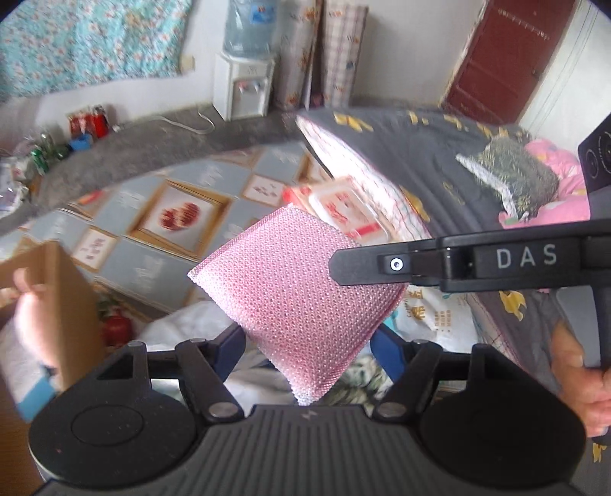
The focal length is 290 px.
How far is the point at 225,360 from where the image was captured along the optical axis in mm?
111

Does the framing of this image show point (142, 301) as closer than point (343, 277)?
No

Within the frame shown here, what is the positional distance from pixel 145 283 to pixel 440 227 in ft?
1.403

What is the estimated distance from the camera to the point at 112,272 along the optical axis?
1.062 ft

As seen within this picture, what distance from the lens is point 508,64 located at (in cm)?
160.3

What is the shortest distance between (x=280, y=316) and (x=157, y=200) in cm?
37.7

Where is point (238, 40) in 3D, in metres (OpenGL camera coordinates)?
(-0.359, 1.119, -1.092)

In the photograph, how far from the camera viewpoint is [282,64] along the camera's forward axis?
138.6cm

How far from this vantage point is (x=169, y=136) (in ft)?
4.171

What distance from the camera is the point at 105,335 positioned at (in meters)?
0.275

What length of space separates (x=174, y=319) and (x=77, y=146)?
1.584 metres

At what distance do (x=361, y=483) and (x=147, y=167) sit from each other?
1388mm

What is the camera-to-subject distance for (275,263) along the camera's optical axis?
0.153 meters

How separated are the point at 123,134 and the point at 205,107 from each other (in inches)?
21.11

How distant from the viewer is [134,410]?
0.170 feet

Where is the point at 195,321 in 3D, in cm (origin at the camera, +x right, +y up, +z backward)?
(-10.3, -5.5, -24.0)

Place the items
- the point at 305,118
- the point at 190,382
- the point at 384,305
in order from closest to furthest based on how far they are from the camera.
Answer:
the point at 190,382
the point at 384,305
the point at 305,118

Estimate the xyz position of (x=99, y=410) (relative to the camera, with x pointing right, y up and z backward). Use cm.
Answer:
(-5.0, -3.6, -4.7)

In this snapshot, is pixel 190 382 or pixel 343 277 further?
pixel 343 277

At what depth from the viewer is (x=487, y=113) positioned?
2.064 metres

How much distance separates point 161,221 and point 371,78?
6.914ft

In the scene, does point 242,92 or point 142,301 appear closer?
point 142,301

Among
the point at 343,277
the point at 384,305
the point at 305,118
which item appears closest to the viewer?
the point at 343,277
